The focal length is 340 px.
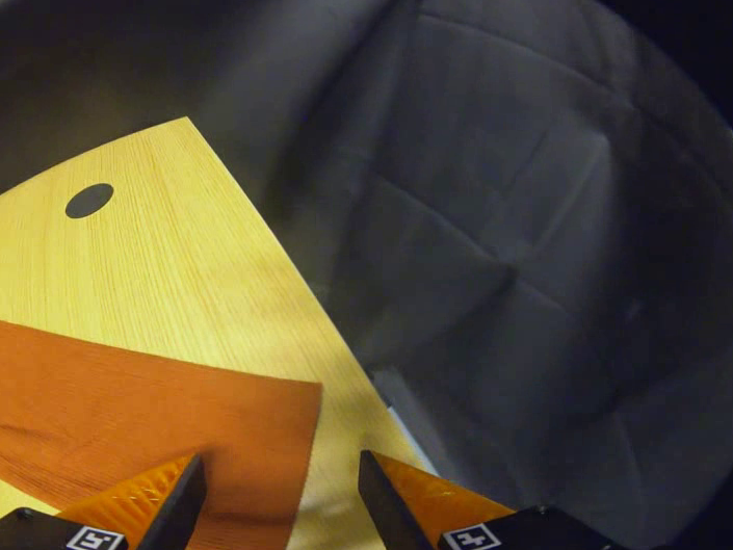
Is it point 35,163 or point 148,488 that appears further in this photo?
point 35,163

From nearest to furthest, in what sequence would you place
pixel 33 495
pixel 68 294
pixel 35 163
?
pixel 33 495 → pixel 68 294 → pixel 35 163

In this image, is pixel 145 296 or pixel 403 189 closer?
pixel 145 296

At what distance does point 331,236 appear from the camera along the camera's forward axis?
0.64 metres

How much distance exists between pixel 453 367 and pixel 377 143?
1.465 ft

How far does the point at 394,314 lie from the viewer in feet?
2.02

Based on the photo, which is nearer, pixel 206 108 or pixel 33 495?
pixel 33 495

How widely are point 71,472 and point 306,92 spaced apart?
55.3cm

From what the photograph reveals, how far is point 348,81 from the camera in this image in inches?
17.38

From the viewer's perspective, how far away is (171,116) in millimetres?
357

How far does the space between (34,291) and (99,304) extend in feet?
0.25

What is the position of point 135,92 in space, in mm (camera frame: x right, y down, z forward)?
(-264, -282, 289)

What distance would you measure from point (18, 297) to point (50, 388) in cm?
10.4

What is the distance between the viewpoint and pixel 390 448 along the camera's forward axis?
5.82 inches

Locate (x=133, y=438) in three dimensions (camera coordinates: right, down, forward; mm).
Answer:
(-116, 95, 121)

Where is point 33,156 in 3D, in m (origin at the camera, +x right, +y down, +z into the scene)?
(-0.409, -0.205, 0.245)

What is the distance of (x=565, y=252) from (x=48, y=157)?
68.8 centimetres

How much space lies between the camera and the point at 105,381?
0.14 metres

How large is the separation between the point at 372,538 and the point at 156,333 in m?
0.18

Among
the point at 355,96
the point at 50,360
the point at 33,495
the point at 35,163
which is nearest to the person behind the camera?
the point at 33,495

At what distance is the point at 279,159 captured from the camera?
513 mm

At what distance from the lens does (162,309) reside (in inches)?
6.82

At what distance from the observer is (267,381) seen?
0.16m
